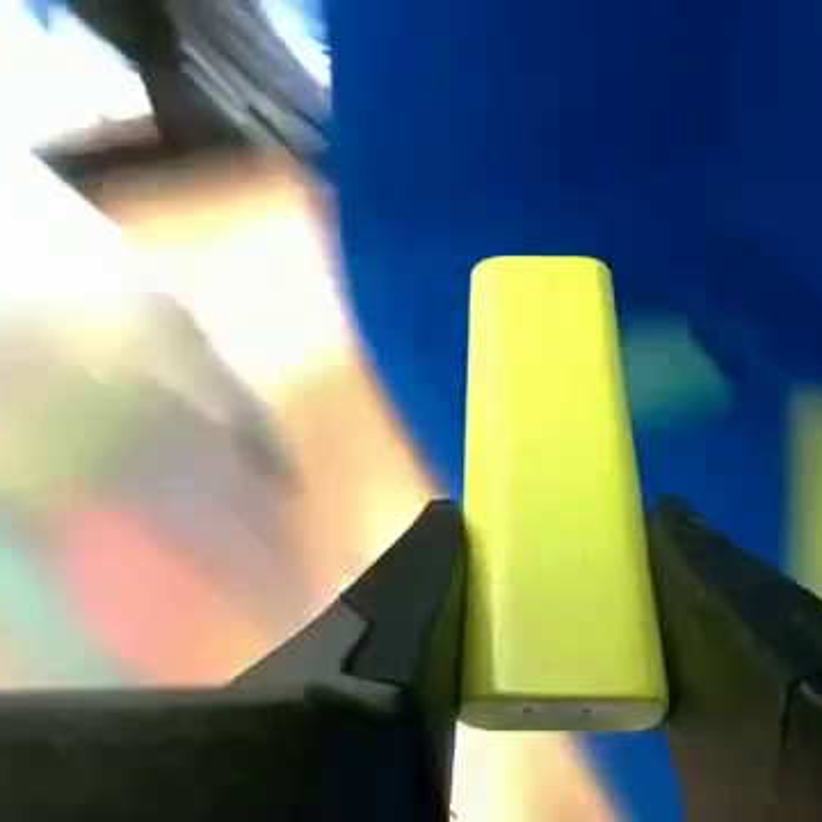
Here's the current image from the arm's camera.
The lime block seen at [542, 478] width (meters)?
0.02

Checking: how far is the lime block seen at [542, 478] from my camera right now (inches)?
4

